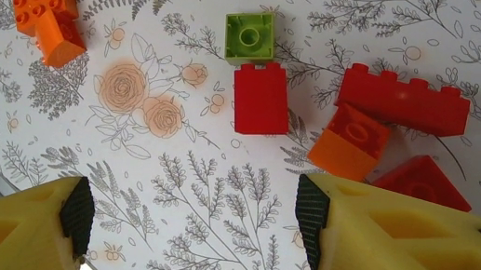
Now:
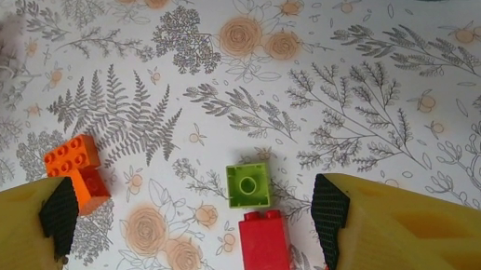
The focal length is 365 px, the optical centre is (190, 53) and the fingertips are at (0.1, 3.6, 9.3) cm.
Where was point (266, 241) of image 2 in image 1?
[263, 96]
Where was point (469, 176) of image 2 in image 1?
out of view
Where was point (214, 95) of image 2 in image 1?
out of view
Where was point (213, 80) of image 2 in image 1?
out of view
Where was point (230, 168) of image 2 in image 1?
[230, 17]
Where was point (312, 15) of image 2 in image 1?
out of view
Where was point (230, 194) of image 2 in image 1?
[227, 45]
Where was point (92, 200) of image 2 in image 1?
[64, 46]
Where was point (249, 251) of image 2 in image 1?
[243, 105]
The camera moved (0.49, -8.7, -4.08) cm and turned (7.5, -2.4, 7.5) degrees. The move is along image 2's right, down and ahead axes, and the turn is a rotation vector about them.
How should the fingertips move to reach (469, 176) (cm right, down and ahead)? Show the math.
Match in image 1: out of view, so can't triangulate
Depth ≈ 25.1 cm
Right of the camera ≈ 19.5 cm
Down from the camera ≈ 8.6 cm
Offset = (right, down, depth) - fingertips = (19.5, 8.6, 25.1) - (0.1, 3.6, 9.3) = (19.4, 5.0, 15.8) cm
Between the fingers? no
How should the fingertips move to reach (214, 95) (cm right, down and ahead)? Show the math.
Match in image 1: out of view, so can't triangulate
Depth ≈ 33.7 cm
Right of the camera = (x - centre x) × depth / focal length = (214 - 190) × 33.7 / 365 = 2.2 cm
Down from the camera = (y - centre y) × depth / focal length = (95 - 53) × 33.7 / 365 = 3.9 cm
Offset = (right, down, depth) - fingertips = (2.2, 3.9, 33.7) - (0.1, 3.6, 9.3) = (2.1, 0.3, 24.4) cm
Between the fingers? no
